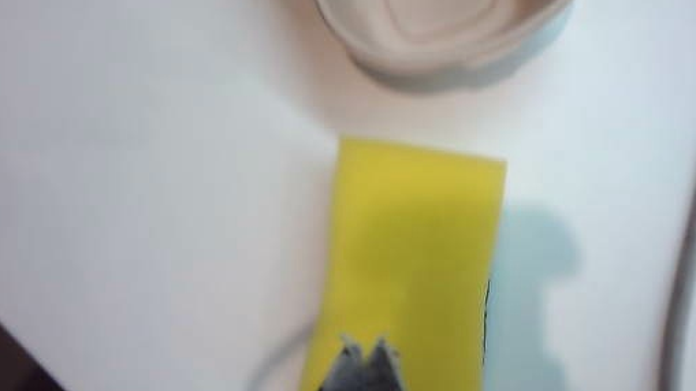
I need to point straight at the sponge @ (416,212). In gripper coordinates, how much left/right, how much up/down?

right by 0.5 centimeters, down by 7.9 centimeters

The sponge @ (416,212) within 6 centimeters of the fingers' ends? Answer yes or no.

no

